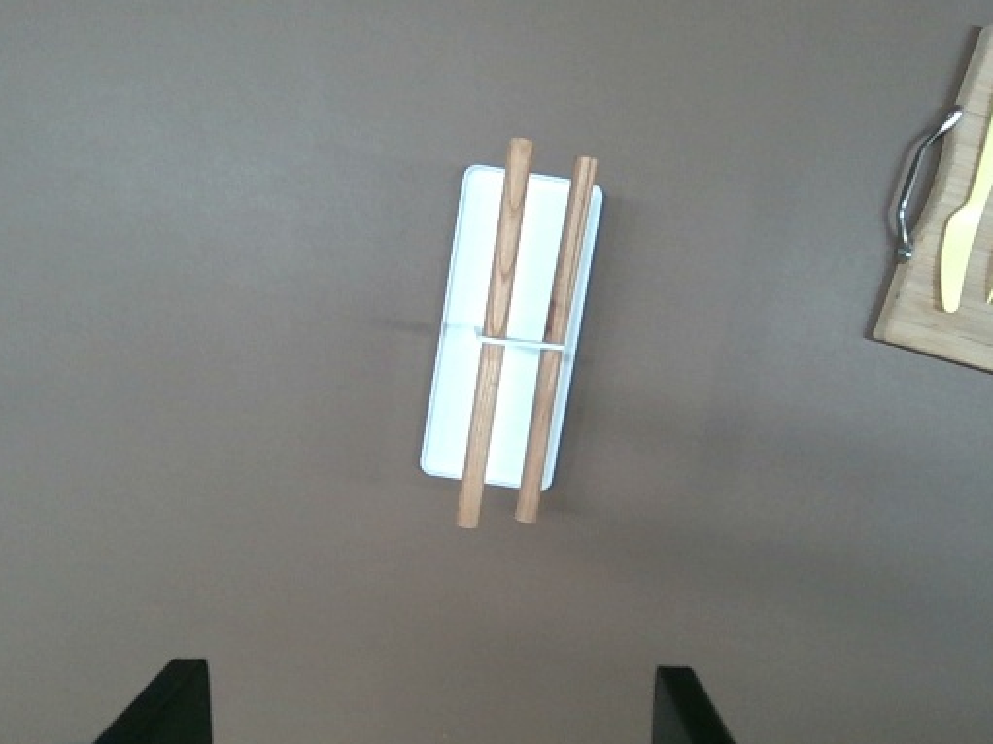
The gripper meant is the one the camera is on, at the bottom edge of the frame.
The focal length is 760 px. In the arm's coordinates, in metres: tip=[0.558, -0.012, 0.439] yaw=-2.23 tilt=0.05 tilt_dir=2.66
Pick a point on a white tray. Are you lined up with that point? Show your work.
White tray: pixel (445, 406)
Where the gripper would land: (462, 430)
Offset right in the picture ≈ -0.013 m
Offset up in the picture ≈ 0.018 m
Picture right, in the arm's axes = (cos(yaw), sin(yaw)) = (cos(-2.23), sin(-2.23)) = (-0.612, -0.790)
Picture up, in the arm's axes = (-sin(yaw), cos(yaw)) = (0.790, -0.612)
Move = offset right × picture right + offset up × picture up = -0.013 × (-0.612, -0.790) + 0.018 × (0.790, -0.612) = (0.022, -0.001) m
New position = tip + move = (0.558, -0.012) + (0.022, -0.001) = (0.580, -0.013) m
Length of the move = √(0.022² + (-0.001)²) = 0.022 m
Lined up (within 0.02 m)? 0.022 ≥ 0.02, so no
